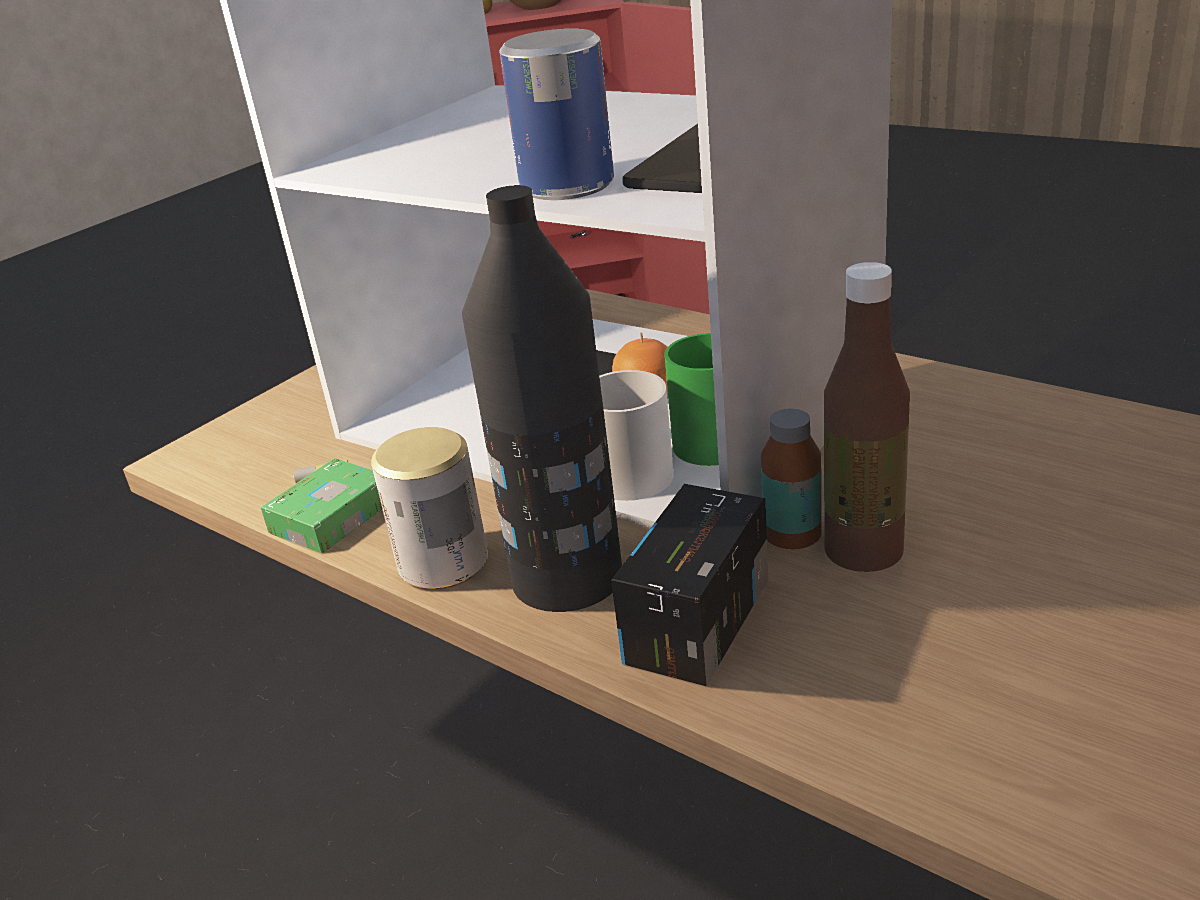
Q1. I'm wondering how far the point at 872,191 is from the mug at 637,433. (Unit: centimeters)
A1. 30.1 centimetres.

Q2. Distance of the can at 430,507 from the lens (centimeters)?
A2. 84.5 centimetres.

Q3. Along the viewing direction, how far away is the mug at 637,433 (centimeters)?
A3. 92.1 centimetres.

